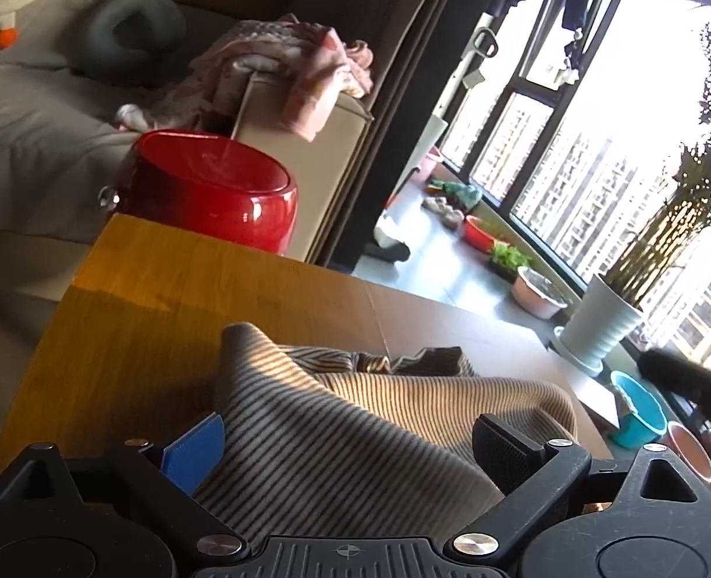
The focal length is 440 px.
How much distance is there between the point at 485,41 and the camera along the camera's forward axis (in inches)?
62.12

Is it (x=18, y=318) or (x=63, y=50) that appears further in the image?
(x=63, y=50)

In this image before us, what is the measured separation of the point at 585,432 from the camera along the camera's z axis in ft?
1.376

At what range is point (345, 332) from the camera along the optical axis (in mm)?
384

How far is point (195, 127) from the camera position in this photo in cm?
77.0

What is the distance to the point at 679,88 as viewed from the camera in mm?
1788

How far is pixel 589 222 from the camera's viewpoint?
2419mm

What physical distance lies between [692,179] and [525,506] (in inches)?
82.93

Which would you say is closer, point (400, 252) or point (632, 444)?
point (632, 444)

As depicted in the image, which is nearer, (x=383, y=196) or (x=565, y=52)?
(x=383, y=196)

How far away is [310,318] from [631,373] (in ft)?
6.749

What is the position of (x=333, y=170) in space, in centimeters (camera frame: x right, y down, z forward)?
(-4.2, -22.9, 82.1)

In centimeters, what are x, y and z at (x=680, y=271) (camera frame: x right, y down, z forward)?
(159.4, -11.1, 170.4)

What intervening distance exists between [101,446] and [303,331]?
194 mm

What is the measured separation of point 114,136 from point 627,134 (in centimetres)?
265.1

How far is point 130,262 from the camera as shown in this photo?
330 millimetres

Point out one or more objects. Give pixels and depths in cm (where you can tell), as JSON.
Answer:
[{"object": "beige striped sweater", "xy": [345, 429]}, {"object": "red pot", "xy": [210, 191], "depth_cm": 45.3}, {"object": "potted palm", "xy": [601, 325], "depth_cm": 171.1}, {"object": "wooden table", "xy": [159, 301], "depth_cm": 31.0}]

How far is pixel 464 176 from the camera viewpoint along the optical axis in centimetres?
355.4
